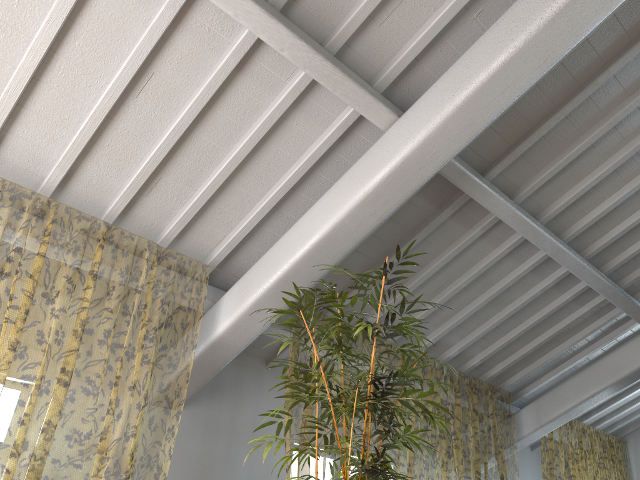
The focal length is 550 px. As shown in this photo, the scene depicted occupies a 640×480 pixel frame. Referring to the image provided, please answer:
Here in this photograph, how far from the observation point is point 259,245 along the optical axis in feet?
14.2

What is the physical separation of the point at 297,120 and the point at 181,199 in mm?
985

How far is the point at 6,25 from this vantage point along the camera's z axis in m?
2.88

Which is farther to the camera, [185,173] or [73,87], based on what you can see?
[185,173]

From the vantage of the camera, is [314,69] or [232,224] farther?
[232,224]

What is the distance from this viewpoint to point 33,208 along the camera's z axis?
364 inches

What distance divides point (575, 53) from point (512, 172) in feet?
3.22

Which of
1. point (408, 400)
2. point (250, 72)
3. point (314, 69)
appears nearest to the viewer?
point (314, 69)

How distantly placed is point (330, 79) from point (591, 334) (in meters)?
4.89

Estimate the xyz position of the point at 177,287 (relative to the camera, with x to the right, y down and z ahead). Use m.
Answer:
(-2.51, 0.84, 9.75)

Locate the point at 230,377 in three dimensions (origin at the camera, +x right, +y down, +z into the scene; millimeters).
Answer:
(-814, 1254, 5065)

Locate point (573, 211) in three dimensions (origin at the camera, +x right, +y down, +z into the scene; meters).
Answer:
(2.22, -0.25, 4.85)

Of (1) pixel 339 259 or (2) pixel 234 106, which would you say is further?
(1) pixel 339 259

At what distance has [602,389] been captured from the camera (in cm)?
614

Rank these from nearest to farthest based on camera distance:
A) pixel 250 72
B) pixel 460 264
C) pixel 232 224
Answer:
pixel 250 72, pixel 232 224, pixel 460 264

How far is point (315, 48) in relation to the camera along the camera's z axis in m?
3.08

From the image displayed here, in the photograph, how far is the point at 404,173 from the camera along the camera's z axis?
11.1 feet

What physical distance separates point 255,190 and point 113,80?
1.21 m

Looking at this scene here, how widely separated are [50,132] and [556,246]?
155 inches

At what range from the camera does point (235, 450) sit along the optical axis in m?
4.89

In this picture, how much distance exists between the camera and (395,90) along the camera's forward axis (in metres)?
3.64

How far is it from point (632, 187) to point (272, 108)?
3231 mm

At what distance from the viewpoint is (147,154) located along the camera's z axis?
3.56 metres
